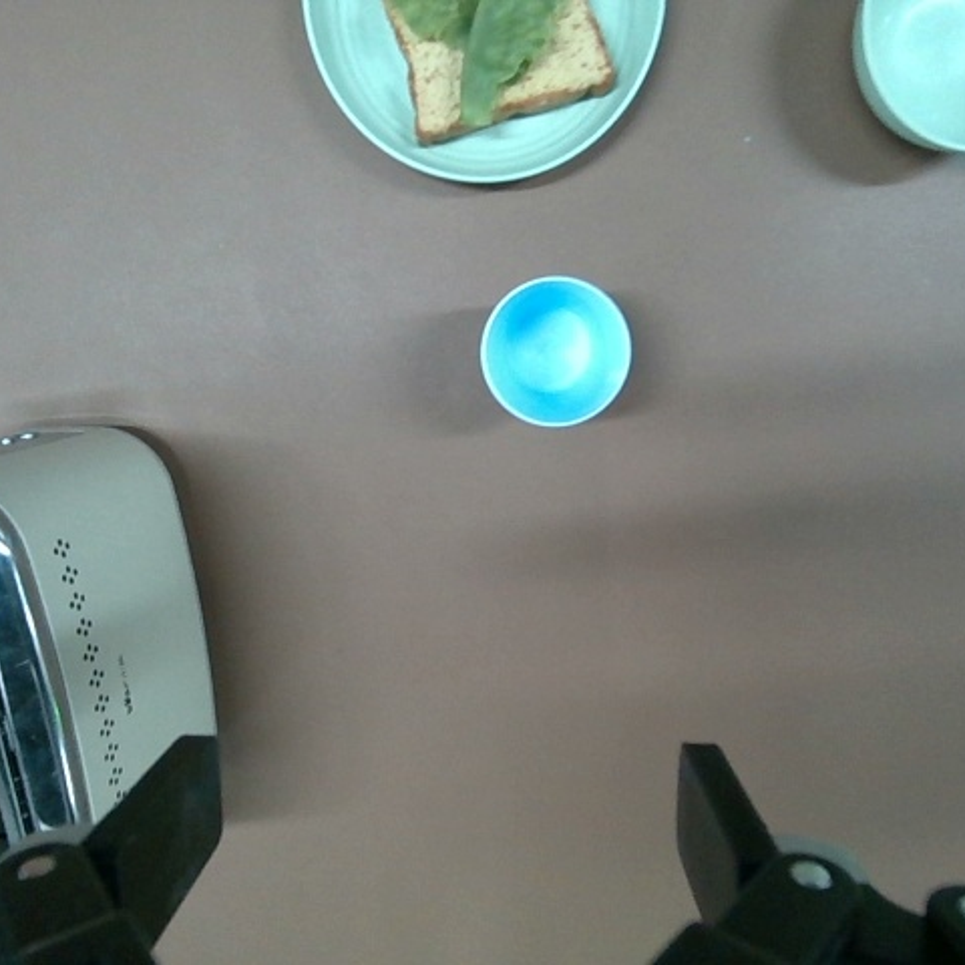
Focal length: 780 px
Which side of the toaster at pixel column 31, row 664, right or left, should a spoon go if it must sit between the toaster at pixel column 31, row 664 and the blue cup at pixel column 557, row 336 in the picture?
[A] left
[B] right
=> [B]
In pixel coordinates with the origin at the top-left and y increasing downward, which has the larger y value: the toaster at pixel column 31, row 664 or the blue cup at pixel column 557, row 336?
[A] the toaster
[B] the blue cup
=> [A]
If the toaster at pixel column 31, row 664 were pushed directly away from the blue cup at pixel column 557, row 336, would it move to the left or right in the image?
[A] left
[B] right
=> [A]
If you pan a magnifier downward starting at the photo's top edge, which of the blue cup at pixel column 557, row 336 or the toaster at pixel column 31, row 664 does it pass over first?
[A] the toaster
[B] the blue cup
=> [B]
